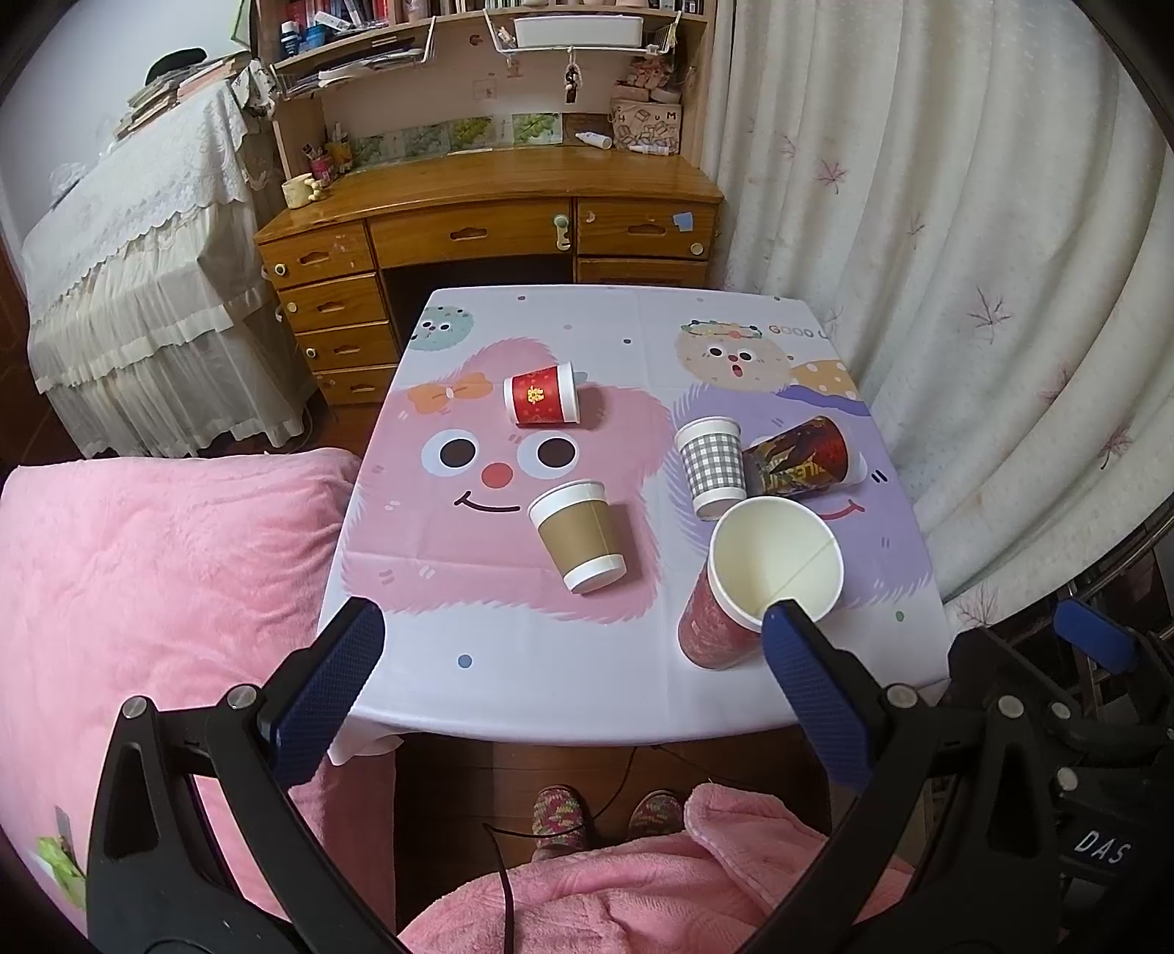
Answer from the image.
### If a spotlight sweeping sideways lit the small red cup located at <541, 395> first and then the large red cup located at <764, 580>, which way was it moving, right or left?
Right

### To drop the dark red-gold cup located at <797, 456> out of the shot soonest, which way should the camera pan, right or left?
Left

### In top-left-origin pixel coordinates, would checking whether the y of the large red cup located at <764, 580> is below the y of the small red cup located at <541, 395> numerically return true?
No

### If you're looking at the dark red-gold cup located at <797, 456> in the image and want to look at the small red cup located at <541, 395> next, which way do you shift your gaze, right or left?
Left

